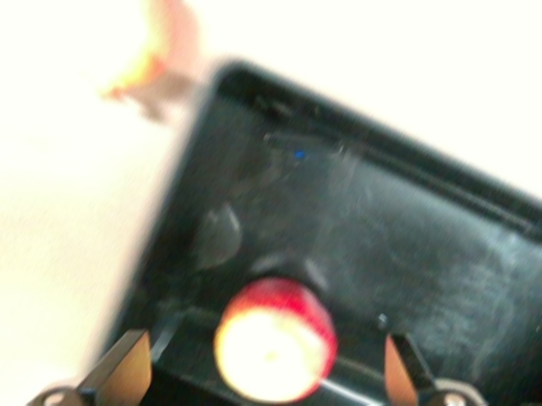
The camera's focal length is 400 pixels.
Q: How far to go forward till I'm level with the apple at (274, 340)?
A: The apple at (274, 340) lies ahead of the gripper tips, along the gripper axis, by 2.4 inches.
